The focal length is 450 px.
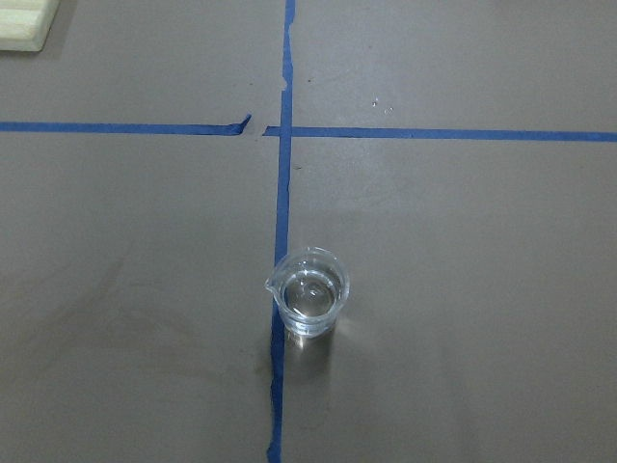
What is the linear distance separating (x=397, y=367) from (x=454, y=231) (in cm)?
12.1

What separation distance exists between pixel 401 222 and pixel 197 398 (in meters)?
0.21

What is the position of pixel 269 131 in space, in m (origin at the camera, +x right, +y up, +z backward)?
(-0.036, 0.088, -0.400)

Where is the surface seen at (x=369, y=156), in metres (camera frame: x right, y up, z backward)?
(0.053, 0.065, -0.393)

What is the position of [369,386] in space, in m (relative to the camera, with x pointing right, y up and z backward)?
(0.043, -0.112, -0.318)

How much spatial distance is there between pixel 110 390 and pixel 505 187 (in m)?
0.35

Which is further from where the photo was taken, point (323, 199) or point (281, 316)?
point (323, 199)

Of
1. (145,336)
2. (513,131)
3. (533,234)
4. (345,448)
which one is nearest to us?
(345,448)

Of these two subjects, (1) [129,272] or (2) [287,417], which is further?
(1) [129,272]

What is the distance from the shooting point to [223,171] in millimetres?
384

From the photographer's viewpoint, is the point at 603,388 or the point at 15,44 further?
the point at 15,44

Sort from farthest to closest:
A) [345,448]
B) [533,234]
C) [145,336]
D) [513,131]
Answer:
[513,131]
[533,234]
[145,336]
[345,448]

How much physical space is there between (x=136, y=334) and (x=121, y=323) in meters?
0.01

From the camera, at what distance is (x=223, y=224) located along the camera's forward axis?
1.195 ft

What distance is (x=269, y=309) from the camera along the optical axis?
338mm

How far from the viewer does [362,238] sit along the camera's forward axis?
1.189 ft

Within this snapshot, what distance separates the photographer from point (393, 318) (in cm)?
33.8

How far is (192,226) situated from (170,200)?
0.102 ft

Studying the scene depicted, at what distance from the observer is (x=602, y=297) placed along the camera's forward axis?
1.142ft

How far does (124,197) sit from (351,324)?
0.21 metres

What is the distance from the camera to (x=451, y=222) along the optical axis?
14.56 inches

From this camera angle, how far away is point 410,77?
0.43m

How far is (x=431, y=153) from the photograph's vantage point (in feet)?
1.30
